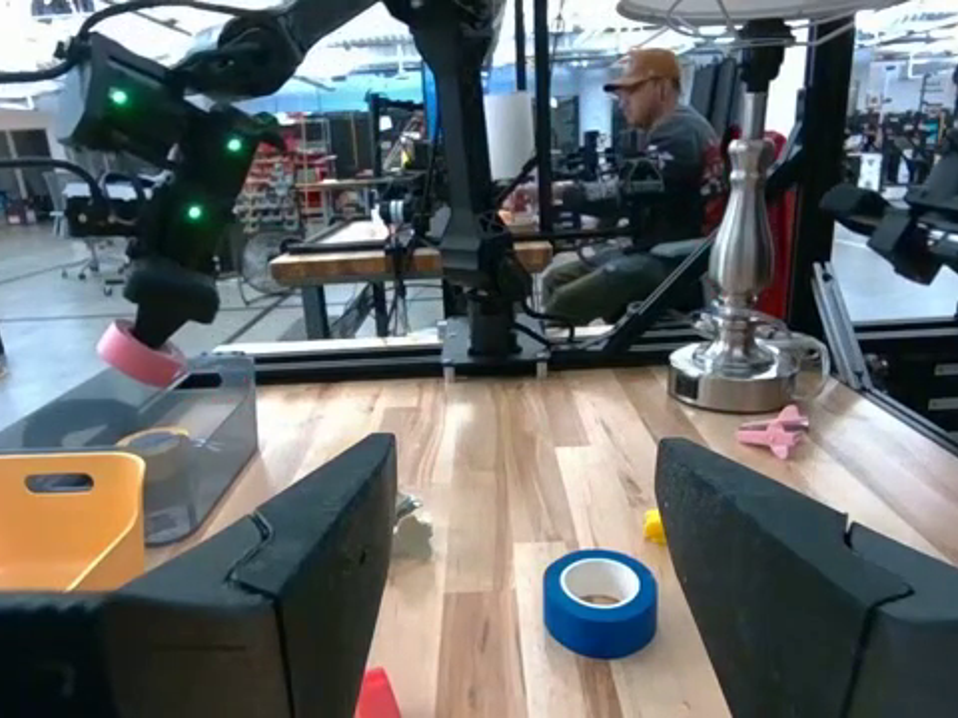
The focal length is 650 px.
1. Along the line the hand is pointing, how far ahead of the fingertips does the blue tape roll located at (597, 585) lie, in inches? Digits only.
8.8
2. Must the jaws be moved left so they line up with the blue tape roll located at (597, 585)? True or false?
False
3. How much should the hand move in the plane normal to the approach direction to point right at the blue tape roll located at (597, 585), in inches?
2.5 right, 7.9 down
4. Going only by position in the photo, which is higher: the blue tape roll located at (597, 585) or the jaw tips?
The jaw tips
